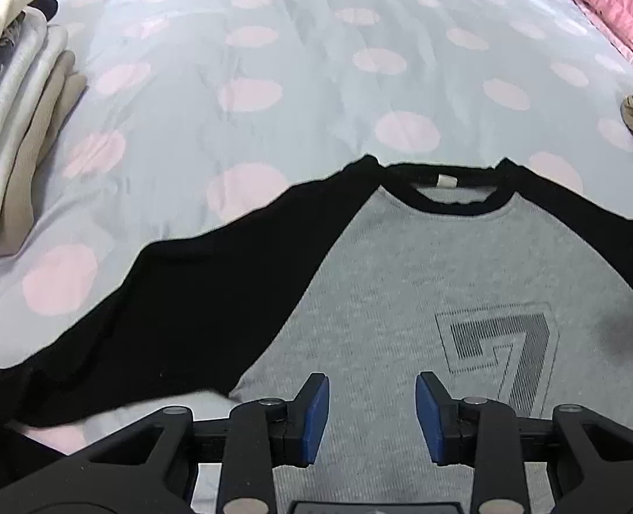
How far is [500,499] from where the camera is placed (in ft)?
0.187

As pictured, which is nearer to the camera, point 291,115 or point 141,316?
point 141,316

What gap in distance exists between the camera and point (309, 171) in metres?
0.394

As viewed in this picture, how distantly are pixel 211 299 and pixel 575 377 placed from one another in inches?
11.22

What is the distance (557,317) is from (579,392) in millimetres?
67

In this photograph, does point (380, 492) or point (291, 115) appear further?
point (291, 115)

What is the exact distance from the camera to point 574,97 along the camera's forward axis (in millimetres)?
534

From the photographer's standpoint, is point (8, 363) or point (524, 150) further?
point (524, 150)

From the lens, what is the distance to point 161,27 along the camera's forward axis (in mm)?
562

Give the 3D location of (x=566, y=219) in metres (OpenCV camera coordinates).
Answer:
(0.245, -0.040, 0.381)

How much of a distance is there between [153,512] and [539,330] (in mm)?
329

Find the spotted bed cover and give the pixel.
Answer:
(315, 37)

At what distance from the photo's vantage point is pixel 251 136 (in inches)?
16.48

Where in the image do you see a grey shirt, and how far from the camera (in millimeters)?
(431, 287), 332 millimeters

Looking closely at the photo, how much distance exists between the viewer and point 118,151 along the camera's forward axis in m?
0.400

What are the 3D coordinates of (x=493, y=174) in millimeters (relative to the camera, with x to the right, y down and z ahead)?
(173, -84, 401)

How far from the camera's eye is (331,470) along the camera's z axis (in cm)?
25.2

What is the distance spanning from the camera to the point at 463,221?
0.371 metres

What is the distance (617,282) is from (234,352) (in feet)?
1.135
